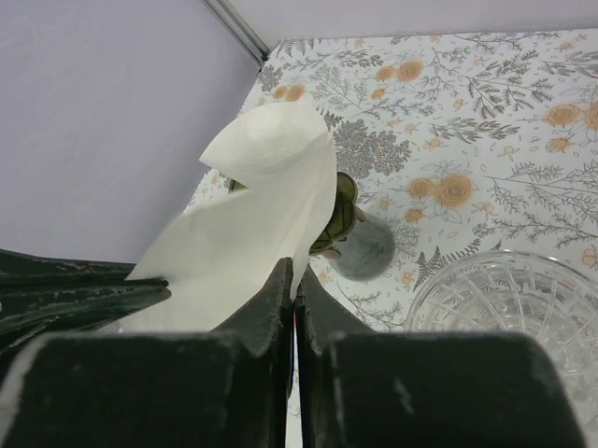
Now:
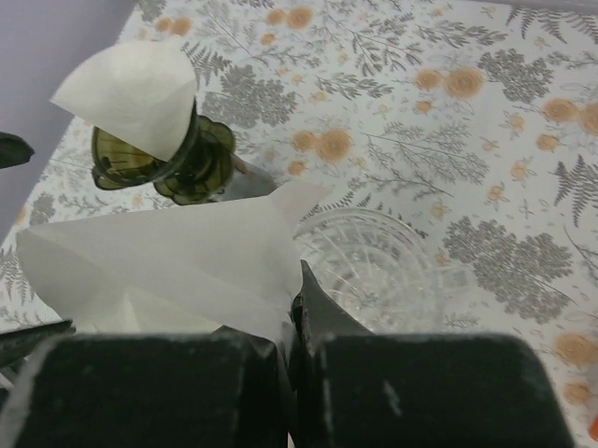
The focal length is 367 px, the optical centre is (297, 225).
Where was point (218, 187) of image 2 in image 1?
[340, 234]
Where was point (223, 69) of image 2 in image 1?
[336, 125]
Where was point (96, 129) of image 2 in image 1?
[233, 182]
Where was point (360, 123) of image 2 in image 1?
[482, 167]
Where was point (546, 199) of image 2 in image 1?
out of view
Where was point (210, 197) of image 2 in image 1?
[332, 244]
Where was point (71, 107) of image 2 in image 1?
[215, 164]
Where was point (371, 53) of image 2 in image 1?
[490, 95]
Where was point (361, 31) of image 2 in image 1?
[477, 75]
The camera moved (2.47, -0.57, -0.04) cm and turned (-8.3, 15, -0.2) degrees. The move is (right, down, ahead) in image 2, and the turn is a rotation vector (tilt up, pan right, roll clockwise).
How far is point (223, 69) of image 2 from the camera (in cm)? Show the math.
In image 1: (336, 125)
Lens distortion: small
Without the rotation = (336, 125) rotated by (8.3, -15, 0.2) degrees = (239, 64)
Shift in x = 239 - 223 = 16 px
Pixels from centre = 239 - 297 = -58 px
Depth = (focal length · move right - pixels from centre · move ahead) / shift = (367 · 2.47 - (-58) · (-0.04)) / 16 = (906.49 - 2.32) / 16 = 904.17 / 16 = 56.5 cm
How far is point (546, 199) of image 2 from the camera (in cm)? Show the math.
In image 1: out of view, so can't triangulate
Depth ≈ 37.9 cm
